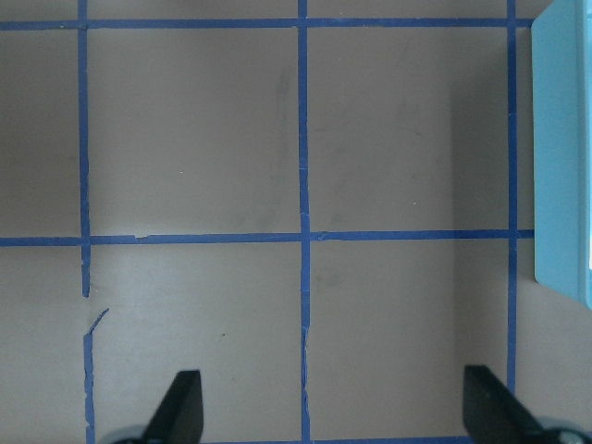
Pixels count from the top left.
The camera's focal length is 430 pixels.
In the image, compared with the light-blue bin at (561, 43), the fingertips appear lower.
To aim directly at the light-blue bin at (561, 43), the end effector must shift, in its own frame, up.
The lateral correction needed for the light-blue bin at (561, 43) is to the right.
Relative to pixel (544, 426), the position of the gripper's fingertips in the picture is higher.
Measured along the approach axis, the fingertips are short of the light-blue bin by 283 mm.
